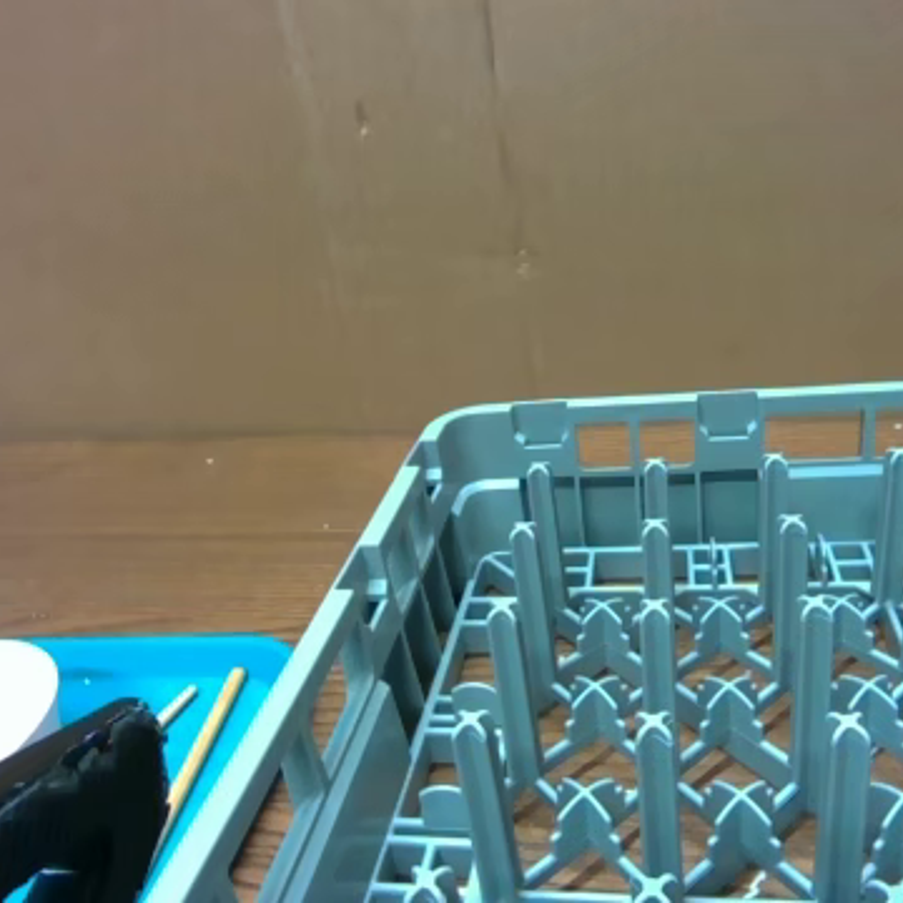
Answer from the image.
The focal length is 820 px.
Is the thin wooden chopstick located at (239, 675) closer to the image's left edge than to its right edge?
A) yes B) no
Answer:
A)
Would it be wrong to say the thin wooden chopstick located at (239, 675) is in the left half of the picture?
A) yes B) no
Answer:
B)
